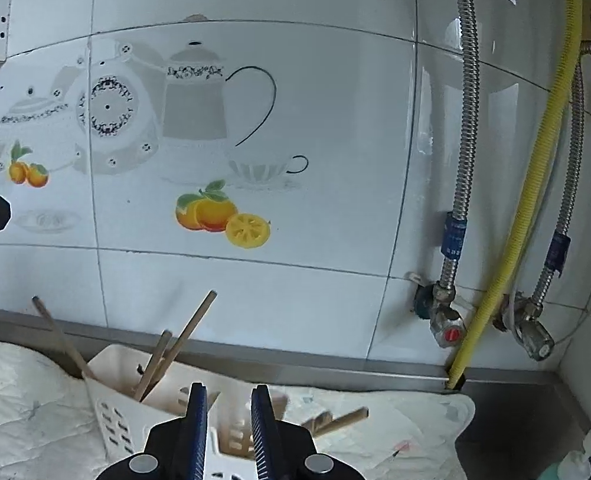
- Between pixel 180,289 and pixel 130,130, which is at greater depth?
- pixel 180,289
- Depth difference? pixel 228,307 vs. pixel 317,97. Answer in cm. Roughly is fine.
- approximately 7 centimeters
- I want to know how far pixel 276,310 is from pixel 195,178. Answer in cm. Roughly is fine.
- approximately 17 centimeters
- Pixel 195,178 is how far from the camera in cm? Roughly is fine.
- approximately 36 centimeters
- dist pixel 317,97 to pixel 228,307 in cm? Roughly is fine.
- approximately 25 centimeters
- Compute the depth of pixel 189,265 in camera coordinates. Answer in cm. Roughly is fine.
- approximately 39 centimeters
